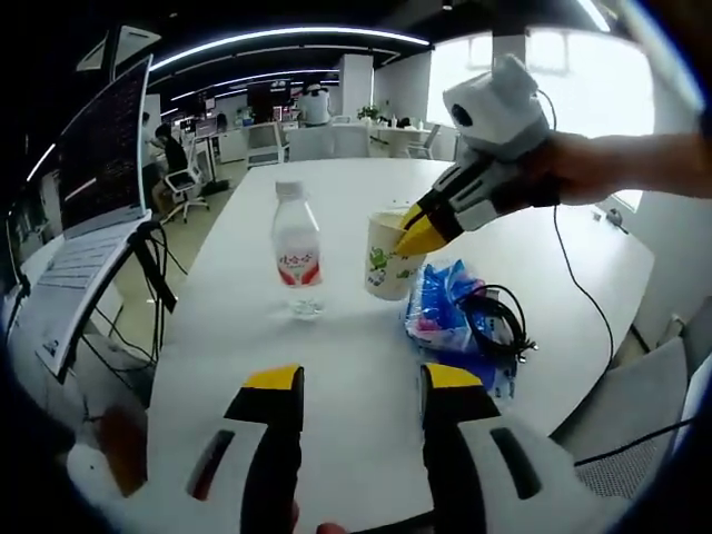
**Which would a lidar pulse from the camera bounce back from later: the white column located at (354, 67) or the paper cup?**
The white column.

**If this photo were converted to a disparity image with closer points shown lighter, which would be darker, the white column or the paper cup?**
The white column.

